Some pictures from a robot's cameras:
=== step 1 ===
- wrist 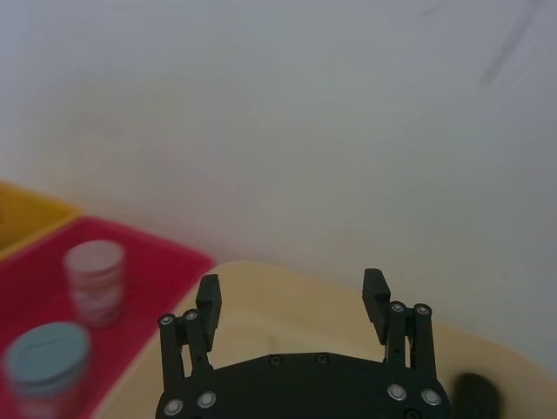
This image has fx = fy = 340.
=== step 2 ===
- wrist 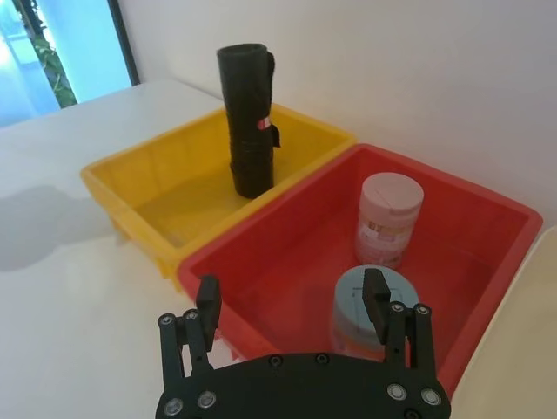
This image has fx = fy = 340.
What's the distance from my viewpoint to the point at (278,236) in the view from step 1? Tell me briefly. Approximately 44 cm.
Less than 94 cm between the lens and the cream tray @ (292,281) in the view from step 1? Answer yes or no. Yes
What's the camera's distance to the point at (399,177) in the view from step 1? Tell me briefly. 36 cm from the camera.
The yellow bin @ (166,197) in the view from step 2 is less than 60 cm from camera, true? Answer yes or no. Yes
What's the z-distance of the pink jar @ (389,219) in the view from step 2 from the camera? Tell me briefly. Depth: 27 cm.
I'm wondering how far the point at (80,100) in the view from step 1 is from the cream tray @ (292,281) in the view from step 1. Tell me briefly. ~34 cm
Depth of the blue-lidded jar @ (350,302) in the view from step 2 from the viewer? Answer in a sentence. The blue-lidded jar @ (350,302) in the view from step 2 sits about 20 cm away.
